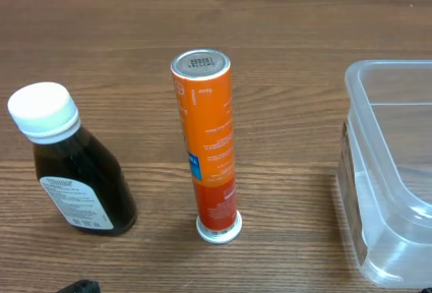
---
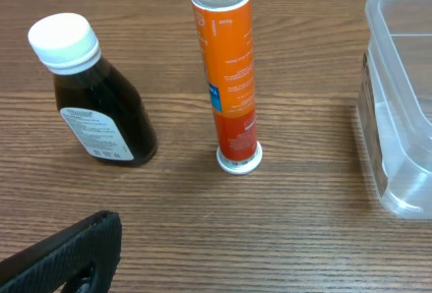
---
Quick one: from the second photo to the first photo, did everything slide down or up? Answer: down
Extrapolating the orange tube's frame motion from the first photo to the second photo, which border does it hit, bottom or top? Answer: top
